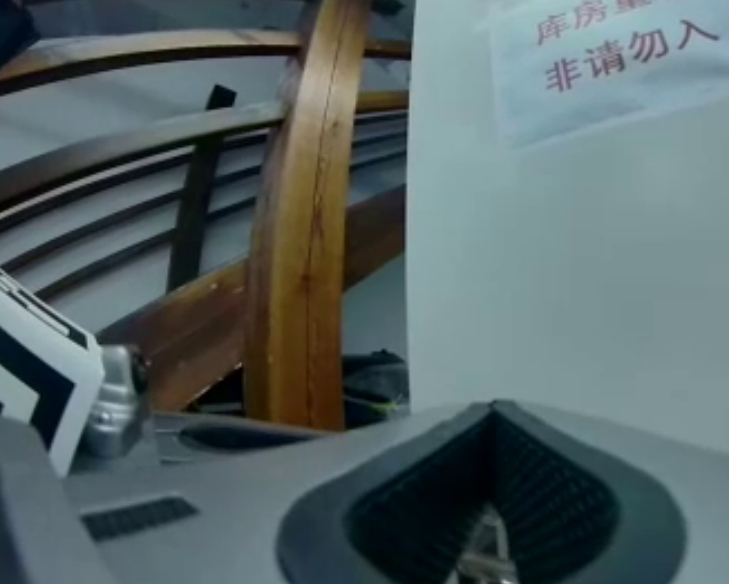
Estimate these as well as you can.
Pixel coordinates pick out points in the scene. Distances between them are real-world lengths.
Question: Quick check: how far is pixel [213, 3] from pixel [486, 191]?
Answer: Estimated: 2.088 metres.

Question: How far is pixel [658, 209] from me, looking through this camera?
Answer: 0.192 metres, roughly.

Question: What's the z-distance of pixel [213, 3] from the camera?
Answer: It's roughly 1.498 metres from the lens.

Question: Pixel [607, 408] and pixel [195, 271]: how much farther off is the second one?
Answer: My estimate is 1.603 metres.

